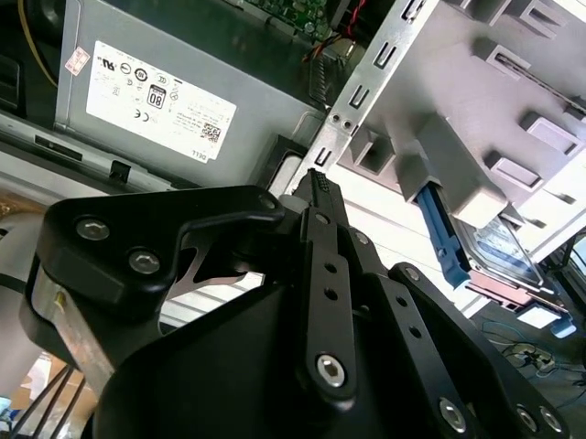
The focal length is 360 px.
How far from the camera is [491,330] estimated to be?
5.802ft

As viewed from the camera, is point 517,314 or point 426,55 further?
point 426,55

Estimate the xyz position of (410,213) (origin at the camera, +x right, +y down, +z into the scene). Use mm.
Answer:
(140, -5, 425)

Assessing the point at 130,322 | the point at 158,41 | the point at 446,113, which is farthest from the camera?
the point at 446,113

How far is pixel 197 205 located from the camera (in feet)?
0.326

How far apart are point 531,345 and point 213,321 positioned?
2.208m

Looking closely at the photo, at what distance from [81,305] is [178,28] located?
16.7 centimetres

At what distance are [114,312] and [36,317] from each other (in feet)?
0.090

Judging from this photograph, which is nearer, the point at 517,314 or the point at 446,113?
the point at 517,314

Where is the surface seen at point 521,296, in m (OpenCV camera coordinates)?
(0.178, 0.062, 0.278)

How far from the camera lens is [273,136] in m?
0.207

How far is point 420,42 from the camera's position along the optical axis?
311 millimetres

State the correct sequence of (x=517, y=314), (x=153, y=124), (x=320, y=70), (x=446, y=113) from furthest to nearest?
(x=446, y=113), (x=517, y=314), (x=320, y=70), (x=153, y=124)

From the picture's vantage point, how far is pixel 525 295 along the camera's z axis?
27.7 cm

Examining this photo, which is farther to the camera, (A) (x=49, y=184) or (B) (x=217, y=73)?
(A) (x=49, y=184)

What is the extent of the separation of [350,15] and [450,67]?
194mm

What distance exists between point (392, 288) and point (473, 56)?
302mm

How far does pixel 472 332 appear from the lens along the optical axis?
0.310 feet

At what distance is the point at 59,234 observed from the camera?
72 mm

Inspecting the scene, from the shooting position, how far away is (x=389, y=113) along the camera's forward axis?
0.349 m

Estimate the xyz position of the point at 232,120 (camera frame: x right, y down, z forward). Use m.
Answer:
(-0.033, -0.054, 0.202)

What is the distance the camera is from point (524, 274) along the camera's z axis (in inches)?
11.50

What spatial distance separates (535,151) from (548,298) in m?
0.157
